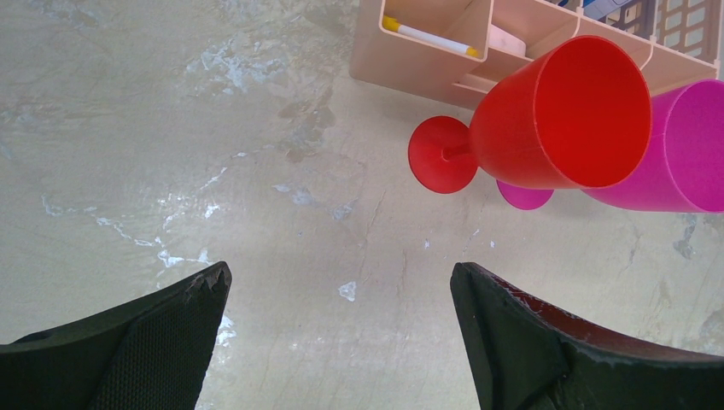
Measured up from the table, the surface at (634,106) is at 15.8 centimeters.
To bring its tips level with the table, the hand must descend 17.2 centimeters.
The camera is 31.7 centimeters above the table.
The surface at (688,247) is 0.0 centimeters above the table.
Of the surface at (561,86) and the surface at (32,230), the surface at (32,230) is lower.
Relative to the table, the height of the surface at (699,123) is 14.5 centimeters.
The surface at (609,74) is 15.3 centimeters above the table.
